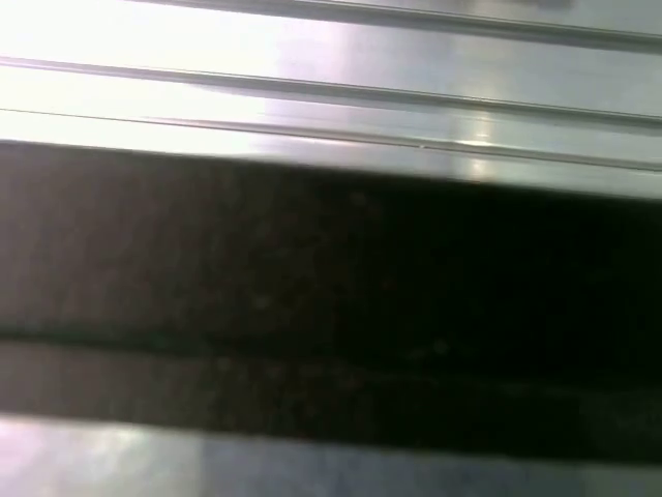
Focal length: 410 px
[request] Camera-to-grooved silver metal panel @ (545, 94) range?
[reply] 19.7 cm
